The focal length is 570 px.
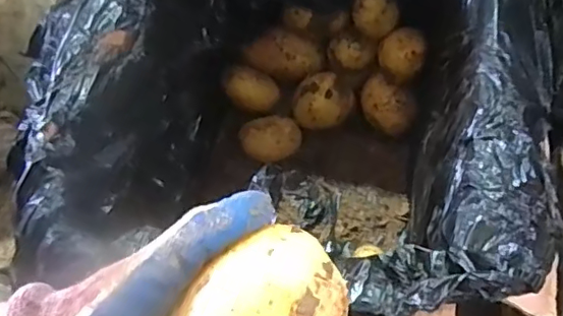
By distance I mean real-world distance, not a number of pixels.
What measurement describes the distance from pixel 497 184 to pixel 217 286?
256 millimetres

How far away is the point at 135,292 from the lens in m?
0.250

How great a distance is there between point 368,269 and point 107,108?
263 mm

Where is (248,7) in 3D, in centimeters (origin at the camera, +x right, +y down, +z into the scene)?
(-4.1, -20.3, 76.8)

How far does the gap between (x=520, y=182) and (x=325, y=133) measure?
0.417 meters

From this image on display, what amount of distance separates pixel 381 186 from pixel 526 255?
0.383 m

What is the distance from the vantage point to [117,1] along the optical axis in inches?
20.42

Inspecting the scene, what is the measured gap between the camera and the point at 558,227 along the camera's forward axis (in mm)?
482

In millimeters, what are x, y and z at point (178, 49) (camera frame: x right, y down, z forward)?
(-114, -124, 658)

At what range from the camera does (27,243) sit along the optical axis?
0.430 metres

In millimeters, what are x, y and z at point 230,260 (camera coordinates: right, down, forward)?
(-20, 43, 248)

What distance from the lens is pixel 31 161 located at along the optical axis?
43.8 cm

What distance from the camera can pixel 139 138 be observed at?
1.806 feet

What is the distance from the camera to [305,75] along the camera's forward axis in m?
0.822

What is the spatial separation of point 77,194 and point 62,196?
0.053 feet

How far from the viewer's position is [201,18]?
2.270 ft

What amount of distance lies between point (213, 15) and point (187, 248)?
0.507 m

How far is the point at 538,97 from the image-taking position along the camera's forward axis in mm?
541
